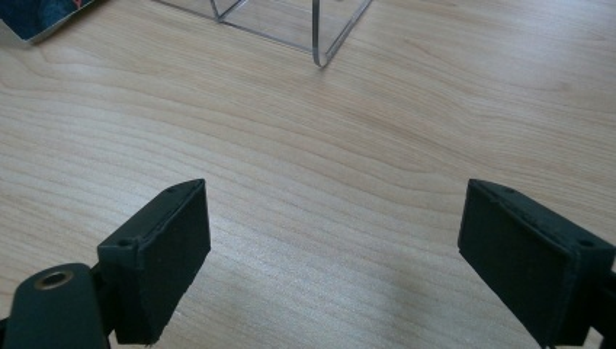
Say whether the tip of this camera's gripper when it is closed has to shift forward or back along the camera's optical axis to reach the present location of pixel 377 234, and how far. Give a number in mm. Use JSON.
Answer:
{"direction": "forward", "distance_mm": 21}

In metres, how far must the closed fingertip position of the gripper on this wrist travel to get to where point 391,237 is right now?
0.039

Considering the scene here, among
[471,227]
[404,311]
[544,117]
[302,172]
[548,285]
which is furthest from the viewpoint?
[544,117]

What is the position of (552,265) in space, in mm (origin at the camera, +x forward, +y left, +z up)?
(62, -49, -18)

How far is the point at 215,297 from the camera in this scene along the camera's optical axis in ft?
0.389

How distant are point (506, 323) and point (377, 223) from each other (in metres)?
0.059

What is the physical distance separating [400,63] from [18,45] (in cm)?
23.0

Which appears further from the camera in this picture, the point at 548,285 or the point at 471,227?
the point at 471,227

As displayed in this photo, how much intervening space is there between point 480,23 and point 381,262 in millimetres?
184

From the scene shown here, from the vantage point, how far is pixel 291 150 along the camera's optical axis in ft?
0.506

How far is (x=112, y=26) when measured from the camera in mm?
202

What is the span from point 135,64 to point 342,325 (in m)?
0.177

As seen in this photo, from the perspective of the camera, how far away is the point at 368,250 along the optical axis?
0.130 meters

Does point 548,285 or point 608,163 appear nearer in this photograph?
point 548,285

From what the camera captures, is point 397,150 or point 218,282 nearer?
point 218,282

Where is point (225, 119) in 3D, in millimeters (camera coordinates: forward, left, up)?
(163, 42, 28)

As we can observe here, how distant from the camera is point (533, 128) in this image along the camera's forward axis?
0.166 m

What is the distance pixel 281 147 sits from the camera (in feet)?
0.507

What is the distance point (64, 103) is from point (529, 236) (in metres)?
0.208

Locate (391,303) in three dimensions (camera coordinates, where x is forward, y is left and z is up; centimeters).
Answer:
(11.9, -3.2, -4.9)

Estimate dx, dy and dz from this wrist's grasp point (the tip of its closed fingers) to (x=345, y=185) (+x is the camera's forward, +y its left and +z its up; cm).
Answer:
(3.3, -0.8, 0.1)

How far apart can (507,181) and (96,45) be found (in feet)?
0.795

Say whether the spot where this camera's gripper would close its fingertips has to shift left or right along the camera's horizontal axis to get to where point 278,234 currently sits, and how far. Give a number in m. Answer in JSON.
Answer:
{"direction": "left", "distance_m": 0.021}

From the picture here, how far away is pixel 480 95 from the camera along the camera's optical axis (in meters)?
0.177

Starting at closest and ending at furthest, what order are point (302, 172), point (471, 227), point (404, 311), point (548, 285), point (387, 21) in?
point (548, 285)
point (471, 227)
point (404, 311)
point (302, 172)
point (387, 21)

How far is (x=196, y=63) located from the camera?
18.5 centimetres

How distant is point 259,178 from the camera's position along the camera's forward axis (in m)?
0.146
